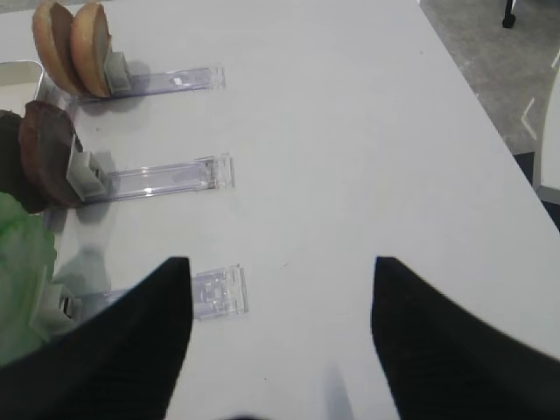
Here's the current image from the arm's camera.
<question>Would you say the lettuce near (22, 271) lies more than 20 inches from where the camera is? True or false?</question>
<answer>False</answer>
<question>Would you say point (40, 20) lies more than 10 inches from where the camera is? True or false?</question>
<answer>True</answer>
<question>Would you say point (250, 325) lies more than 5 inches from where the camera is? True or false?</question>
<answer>True</answer>
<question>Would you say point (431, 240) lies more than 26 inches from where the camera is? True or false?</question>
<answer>False</answer>
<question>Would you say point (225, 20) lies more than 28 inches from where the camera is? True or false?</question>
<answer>False</answer>
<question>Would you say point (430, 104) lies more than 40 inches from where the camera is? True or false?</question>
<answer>False</answer>
